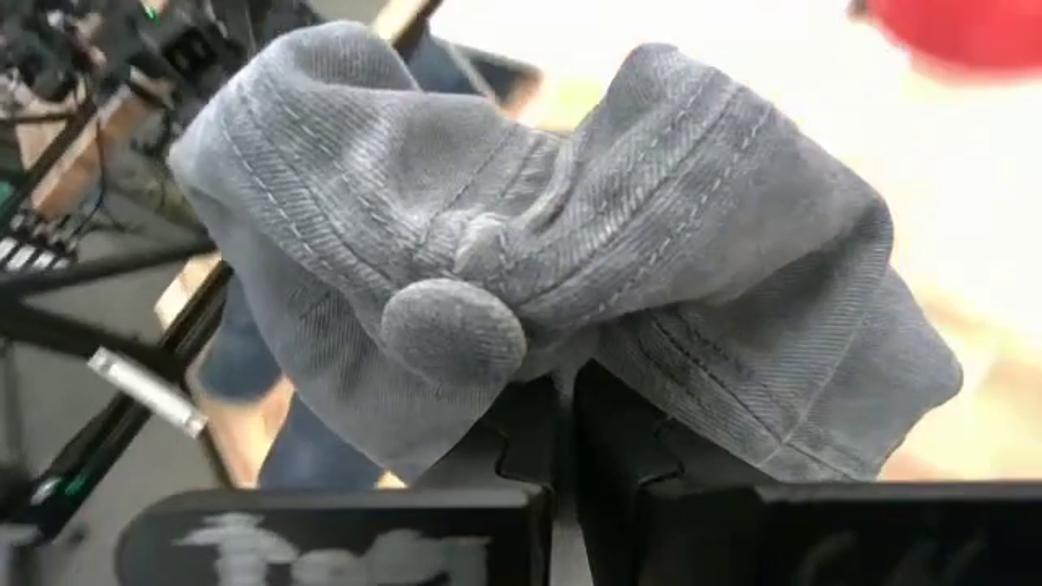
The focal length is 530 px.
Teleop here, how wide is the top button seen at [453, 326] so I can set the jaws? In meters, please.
0.023 meters.

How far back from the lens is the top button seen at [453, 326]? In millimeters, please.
80 millimeters.

